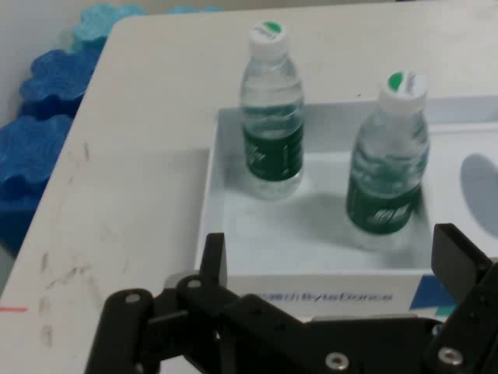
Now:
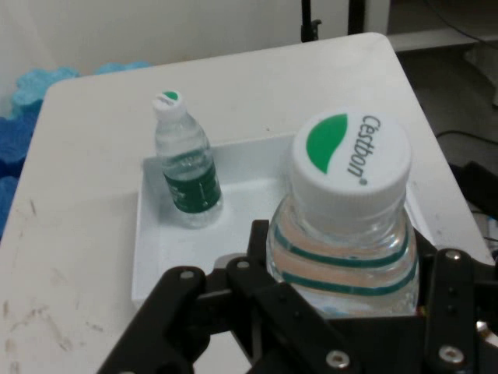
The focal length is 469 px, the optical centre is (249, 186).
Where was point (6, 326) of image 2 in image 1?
[42, 281]
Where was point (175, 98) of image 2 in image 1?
[277, 31]
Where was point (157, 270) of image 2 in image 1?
hidden
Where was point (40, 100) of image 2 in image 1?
[103, 37]
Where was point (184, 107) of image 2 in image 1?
[286, 46]
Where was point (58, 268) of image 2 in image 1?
[107, 223]
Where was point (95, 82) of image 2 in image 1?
[165, 23]
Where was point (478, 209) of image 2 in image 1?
out of view
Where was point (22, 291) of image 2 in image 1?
[65, 243]
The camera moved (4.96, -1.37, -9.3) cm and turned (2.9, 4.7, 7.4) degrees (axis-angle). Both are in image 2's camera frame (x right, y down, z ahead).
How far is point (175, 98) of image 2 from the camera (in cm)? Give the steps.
In image 1: (277, 31)
Lens distortion: small
Corrected for the turn = (277, 31) rotated by (-2.9, -4.7, -7.4) degrees = (220, 57)
Parallax in x = 220 - 175 = 45 px
Pixels from centre = 220 - 249 = -29 px
Depth = (focal length * move right - pixels from centre * move ahead) / parallax = (469 * 4.96 - (-29) * (-9.3)) / 45 = (2326.24 - 269.7) / 45 = 2056.54 / 45 = 45.7 cm
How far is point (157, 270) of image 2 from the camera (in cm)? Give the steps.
In image 1: hidden, so can't triangulate
Depth by eye ~ 55.3 cm
